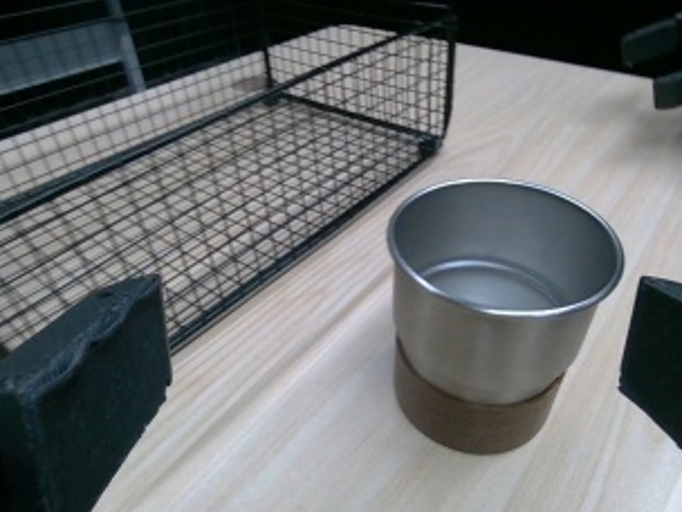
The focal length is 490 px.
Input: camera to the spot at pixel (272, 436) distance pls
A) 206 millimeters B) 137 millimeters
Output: A)
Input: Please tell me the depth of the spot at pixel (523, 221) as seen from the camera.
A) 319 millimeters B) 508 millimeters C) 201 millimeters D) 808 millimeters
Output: C)
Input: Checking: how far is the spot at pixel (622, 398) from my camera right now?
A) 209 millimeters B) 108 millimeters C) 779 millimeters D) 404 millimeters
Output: A)
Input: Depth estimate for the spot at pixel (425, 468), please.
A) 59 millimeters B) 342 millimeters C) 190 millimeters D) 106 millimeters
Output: C)
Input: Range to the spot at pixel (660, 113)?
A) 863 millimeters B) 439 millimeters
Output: B)
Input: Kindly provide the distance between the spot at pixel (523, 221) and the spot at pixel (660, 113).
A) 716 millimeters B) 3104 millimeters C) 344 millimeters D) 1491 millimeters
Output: C)
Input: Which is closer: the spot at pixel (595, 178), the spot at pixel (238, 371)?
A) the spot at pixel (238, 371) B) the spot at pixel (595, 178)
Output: A)
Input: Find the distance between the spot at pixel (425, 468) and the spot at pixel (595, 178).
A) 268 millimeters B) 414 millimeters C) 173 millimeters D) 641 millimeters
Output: A)
